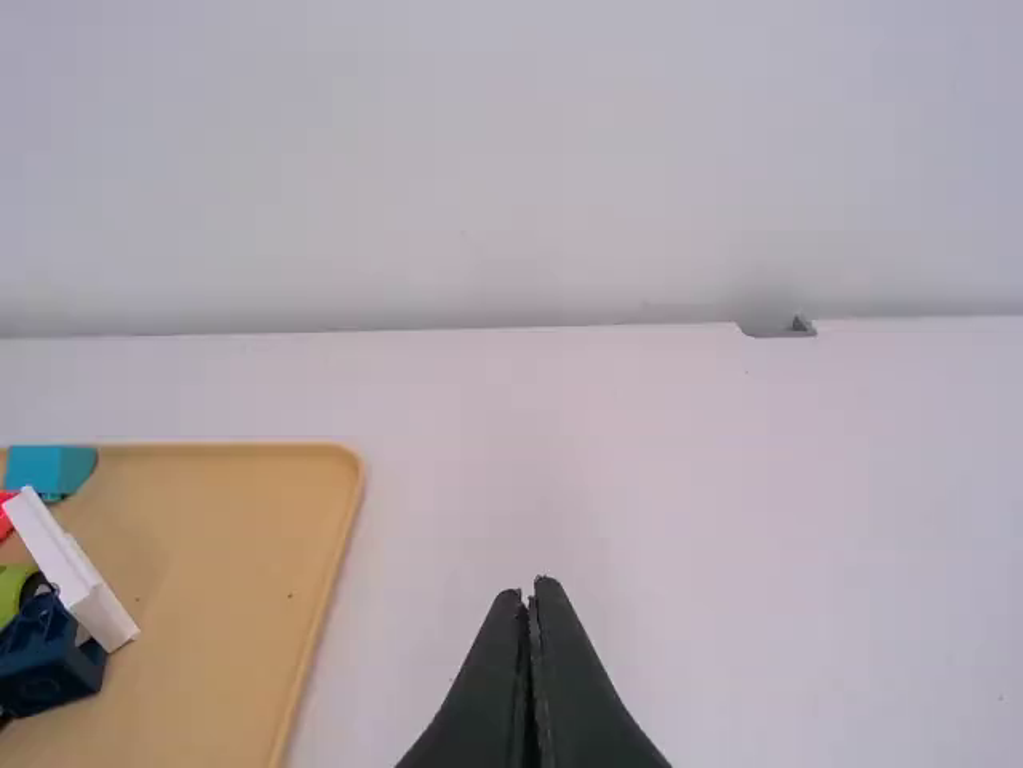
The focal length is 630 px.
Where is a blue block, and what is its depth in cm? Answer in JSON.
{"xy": [55, 471], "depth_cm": 37.2}
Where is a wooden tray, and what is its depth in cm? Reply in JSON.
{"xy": [214, 540], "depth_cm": 35.0}
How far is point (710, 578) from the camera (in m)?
0.330
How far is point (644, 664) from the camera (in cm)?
28.9
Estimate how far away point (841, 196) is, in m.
0.545
